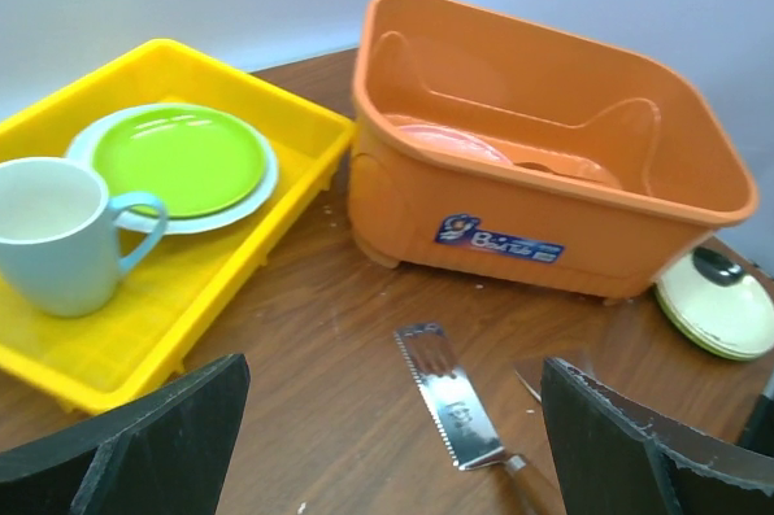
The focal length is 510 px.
Prompt: If someone dragged the white mug near (x=57, y=248) to the lime green plate near (x=196, y=157), would that drag bring the object closer to the camera or farther from it?
Response: farther

Prompt: In image coordinates, is the lime green plate near (x=196, y=157) located right or left of the white mug near (x=57, y=248)?
Response: right

Prompt: Quick one: left or right to line the gripper up with the yellow tray near (x=101, y=359)?
Response: left

Prompt: Toward the yellow tray near (x=101, y=359) in the image: is the lime green plate near (x=196, y=157) moved up or down?
Response: down

